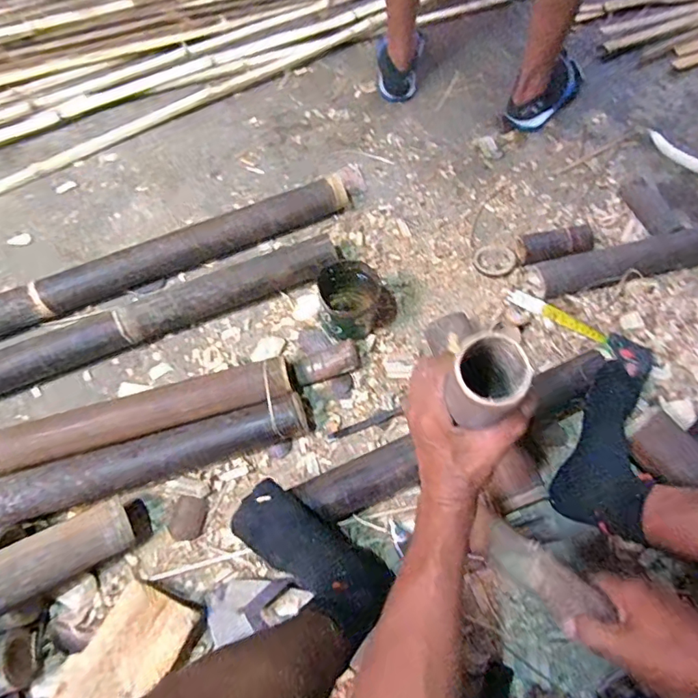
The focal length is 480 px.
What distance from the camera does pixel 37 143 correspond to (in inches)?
40.50

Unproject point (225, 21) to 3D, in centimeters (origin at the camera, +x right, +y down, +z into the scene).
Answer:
(-29.8, -79.7, 111.4)

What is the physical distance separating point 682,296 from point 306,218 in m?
0.70

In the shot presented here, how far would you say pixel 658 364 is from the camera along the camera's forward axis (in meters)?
0.76

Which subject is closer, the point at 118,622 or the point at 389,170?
the point at 118,622

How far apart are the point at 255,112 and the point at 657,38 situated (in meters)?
0.96

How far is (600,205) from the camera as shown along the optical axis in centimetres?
89.1

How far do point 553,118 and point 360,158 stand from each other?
16.95 inches

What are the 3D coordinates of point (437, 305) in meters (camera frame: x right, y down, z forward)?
(0.161, -0.081, 0.845)

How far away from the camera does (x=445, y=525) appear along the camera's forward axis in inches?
16.51

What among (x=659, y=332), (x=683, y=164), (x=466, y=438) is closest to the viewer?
(x=466, y=438)

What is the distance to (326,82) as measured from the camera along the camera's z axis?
1053 mm

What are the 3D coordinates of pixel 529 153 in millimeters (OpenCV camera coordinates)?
(381, -412, 947)

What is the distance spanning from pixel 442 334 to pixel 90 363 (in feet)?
1.99

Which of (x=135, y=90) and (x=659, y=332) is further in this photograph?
(x=135, y=90)

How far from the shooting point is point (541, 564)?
51.6 cm

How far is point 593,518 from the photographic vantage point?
0.65 m

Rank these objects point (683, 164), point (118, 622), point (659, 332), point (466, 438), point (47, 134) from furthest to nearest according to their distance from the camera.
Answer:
point (47, 134), point (683, 164), point (659, 332), point (118, 622), point (466, 438)

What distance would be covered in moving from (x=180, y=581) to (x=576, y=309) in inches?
29.11

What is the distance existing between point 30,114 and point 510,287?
107.1cm

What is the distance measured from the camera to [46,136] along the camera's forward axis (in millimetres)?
1025

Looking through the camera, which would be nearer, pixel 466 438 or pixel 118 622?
pixel 466 438

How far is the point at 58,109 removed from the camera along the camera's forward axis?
1.03 meters
